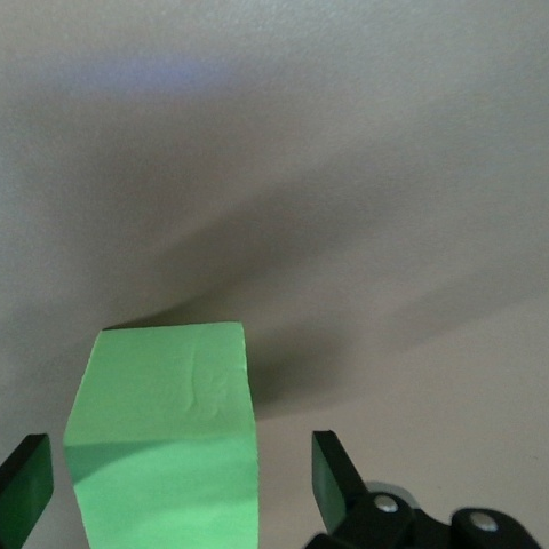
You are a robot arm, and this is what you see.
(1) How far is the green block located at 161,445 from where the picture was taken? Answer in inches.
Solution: 4.9 inches from the camera.
